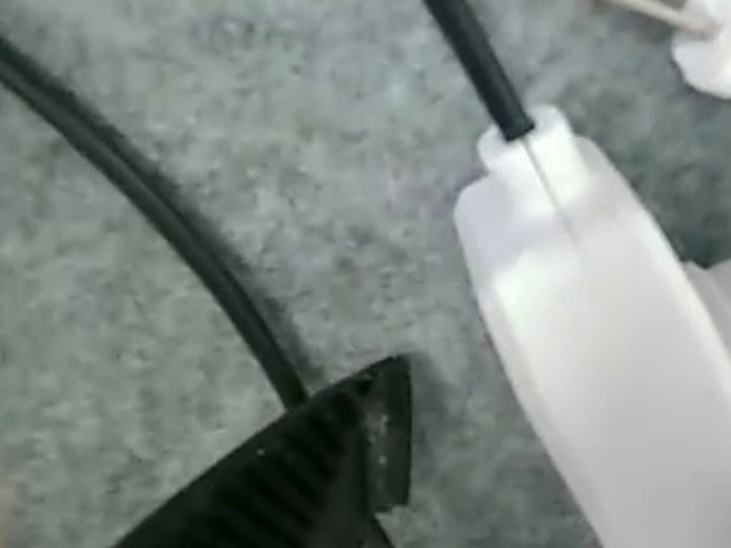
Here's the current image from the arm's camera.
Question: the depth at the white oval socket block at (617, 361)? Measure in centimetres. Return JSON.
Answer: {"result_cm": 9.8}

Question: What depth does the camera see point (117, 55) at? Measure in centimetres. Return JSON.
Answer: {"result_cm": 10.9}

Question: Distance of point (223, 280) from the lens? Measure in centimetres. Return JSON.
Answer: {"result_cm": 11.9}

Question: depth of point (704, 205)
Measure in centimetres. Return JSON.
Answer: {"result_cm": 11.4}

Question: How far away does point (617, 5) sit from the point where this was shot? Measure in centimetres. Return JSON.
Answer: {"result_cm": 10.3}

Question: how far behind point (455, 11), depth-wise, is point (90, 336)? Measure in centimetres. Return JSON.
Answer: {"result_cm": 2.3}

